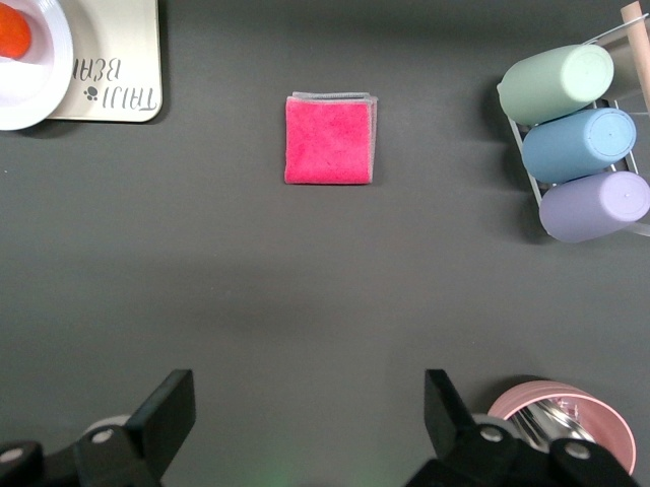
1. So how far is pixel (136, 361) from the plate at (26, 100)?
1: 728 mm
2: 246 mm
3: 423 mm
3
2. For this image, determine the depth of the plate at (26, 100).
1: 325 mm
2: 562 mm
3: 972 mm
2
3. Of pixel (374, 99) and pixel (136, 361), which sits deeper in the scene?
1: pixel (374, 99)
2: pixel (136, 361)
2
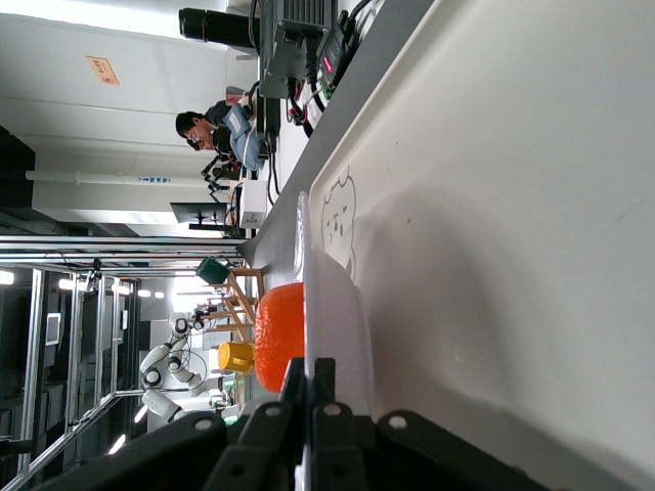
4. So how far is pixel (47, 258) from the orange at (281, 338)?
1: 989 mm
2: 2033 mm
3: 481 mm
2
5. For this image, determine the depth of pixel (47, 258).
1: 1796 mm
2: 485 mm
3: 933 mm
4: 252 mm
1
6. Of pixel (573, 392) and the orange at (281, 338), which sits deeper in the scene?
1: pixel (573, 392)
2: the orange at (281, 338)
2
